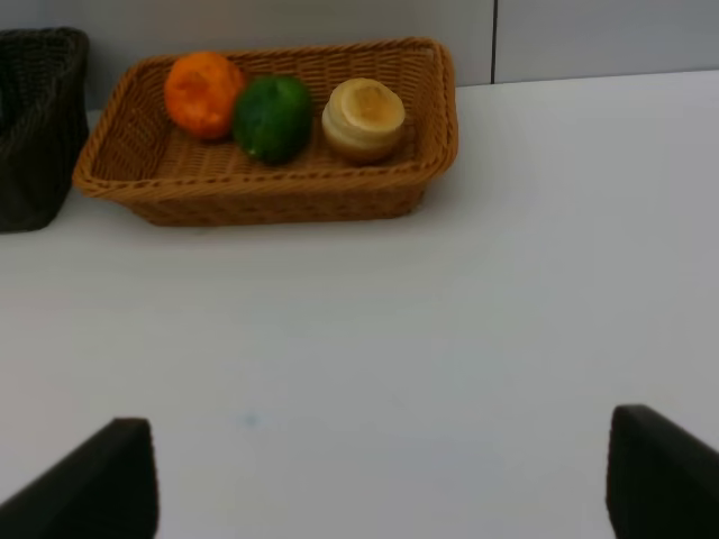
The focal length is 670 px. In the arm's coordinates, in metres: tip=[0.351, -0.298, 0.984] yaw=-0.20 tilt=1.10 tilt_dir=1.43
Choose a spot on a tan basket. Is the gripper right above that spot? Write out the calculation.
Tan basket: pixel (271, 202)
Spot straight below the gripper: below the image
Offset right in the image ≈ -0.100 m
Offset up in the image ≈ 0.327 m
Image right, in the arm's axes = (cos(yaw), sin(yaw)) = (cos(-0.20), sin(-0.20)) = (0.980, -0.199)
Image up, in the arm's axes = (-sin(yaw), cos(yaw)) = (0.199, 0.980)
Move = offset right * image right + offset up * image up = -0.100 * (0.980, -0.199) + 0.327 * (0.199, 0.980) = (-0.033, 0.340) m
Target = tip + move = (0.351, -0.298) + (-0.033, 0.340) = (0.318, 0.042) m
Distance to move = sqrt((-0.033)^2 + 0.340^2) = 0.342 m
Lined up (within 0.02 m)? 0.342 >= 0.02, so no
